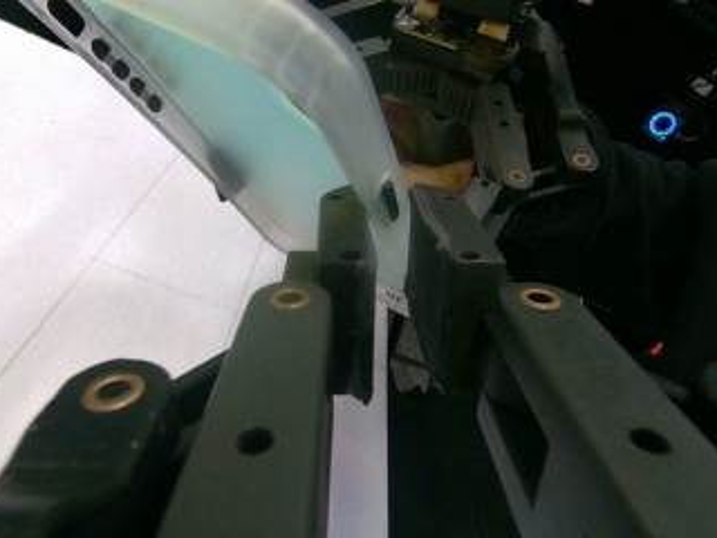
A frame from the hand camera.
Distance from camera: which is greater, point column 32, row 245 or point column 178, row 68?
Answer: point column 32, row 245
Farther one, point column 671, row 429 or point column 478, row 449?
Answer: point column 478, row 449
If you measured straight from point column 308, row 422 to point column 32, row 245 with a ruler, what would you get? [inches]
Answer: 11.5
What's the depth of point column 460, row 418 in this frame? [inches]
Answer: 13.1
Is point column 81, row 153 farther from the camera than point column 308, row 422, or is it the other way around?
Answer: point column 81, row 153
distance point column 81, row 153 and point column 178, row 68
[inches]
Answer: 10.8
